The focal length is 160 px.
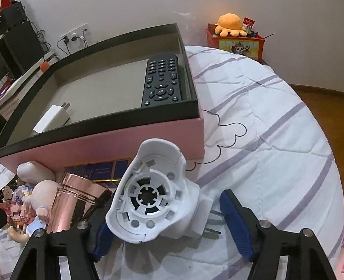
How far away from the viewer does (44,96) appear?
0.247m

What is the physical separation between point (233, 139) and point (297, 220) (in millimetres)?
90

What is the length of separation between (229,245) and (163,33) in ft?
1.008

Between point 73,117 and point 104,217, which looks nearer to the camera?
point 104,217

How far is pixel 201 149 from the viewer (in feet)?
0.406

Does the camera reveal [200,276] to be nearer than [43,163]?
Yes

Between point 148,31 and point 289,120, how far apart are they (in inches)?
10.21

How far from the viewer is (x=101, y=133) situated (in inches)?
4.20

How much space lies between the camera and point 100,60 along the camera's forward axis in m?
0.274

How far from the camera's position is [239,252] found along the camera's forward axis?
0.215ft

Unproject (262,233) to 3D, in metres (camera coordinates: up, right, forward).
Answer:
(-0.045, 0.045, 0.062)

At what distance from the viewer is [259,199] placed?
103mm

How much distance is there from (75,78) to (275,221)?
391 millimetres

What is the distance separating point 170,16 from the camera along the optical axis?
82.5 centimetres

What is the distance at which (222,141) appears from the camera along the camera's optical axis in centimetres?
14.1

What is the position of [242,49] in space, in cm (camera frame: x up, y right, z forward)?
(53.2, 40.9, 78.8)

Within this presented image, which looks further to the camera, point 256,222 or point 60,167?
point 60,167
